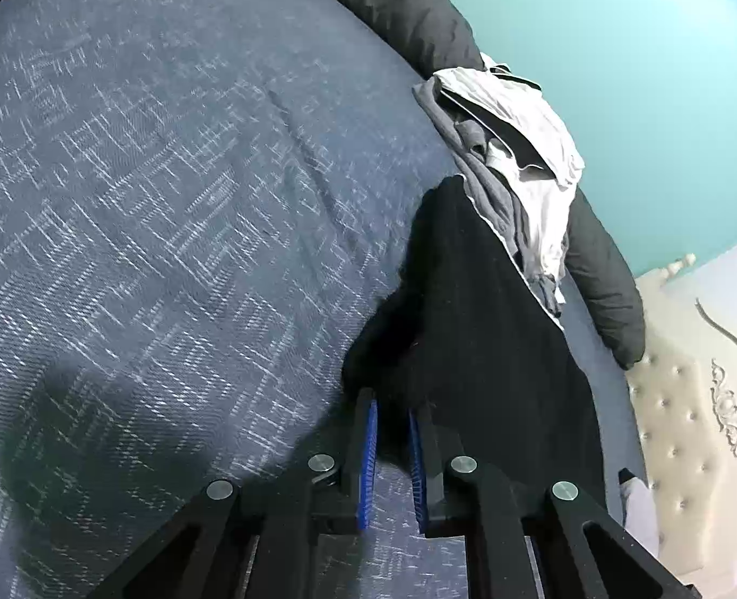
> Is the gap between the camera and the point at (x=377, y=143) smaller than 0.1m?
no
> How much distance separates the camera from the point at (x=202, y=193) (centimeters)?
12.1cm
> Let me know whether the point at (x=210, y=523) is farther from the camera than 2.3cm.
yes
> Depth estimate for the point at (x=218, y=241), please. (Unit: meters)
0.119m
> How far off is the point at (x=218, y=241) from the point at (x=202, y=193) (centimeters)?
2.3cm
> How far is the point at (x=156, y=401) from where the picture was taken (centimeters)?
8.4cm
